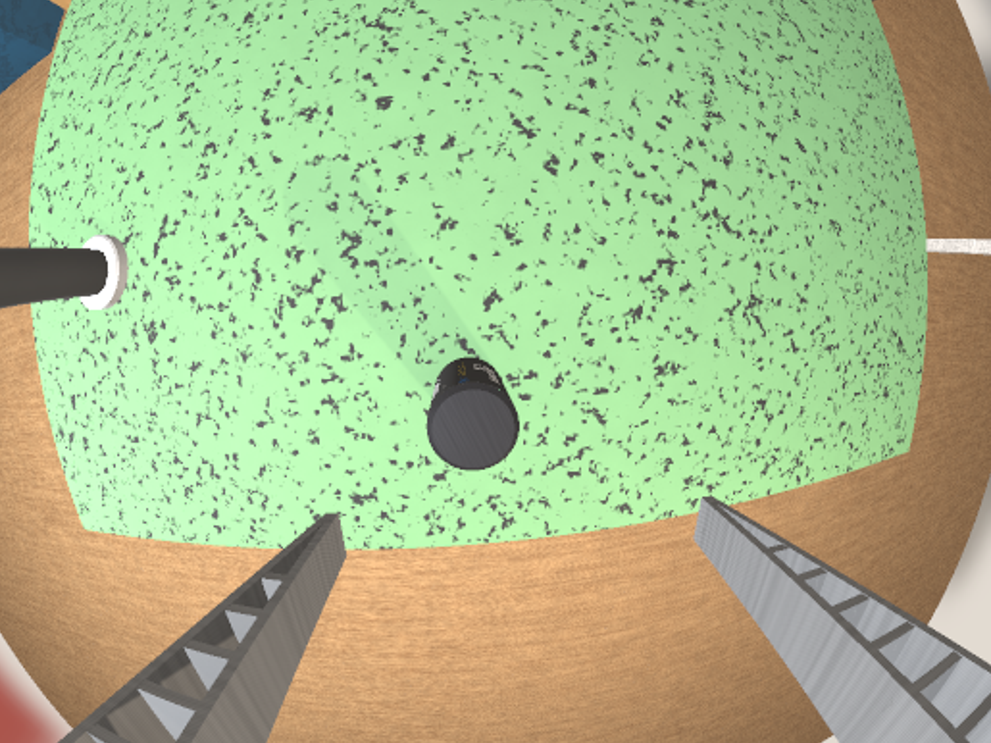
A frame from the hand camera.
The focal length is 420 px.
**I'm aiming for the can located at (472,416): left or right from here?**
For the can located at (472,416), it's left.

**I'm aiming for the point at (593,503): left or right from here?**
For the point at (593,503), it's right.

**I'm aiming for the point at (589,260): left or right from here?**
For the point at (589,260), it's right.

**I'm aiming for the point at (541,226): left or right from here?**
For the point at (541,226), it's right.

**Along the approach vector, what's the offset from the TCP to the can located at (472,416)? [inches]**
Close to 7.5 in.

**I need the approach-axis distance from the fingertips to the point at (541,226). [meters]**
About 0.314 m along the axis.

